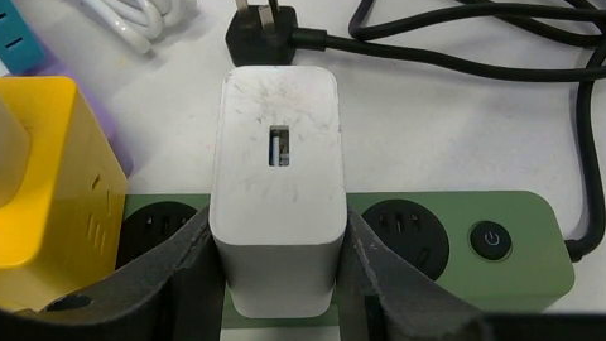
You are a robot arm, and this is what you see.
Prompt: In a depth visualization where nearer surfaces are drawn brighter, which would appear darker, the green power strip or the white plug at x=277, y=214?
Response: the green power strip

Prompt: If the green power strip drifted to the left in the image and the black plug at x=260, y=30 didn't move, would the two get closer horizontally?
Response: yes

Prompt: If the camera panned right, would the yellow cube adapter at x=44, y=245's distance from the centre of the view grow?
Response: yes

Prompt: Would pushing the white plug at x=277, y=214 away from the green power strip send it rightward in this image?
Response: no

Prompt: After mirroring the image horizontally, which of the two has the larger x coordinate, the yellow cube adapter or the white plug at x=277, y=214?
Response: the yellow cube adapter

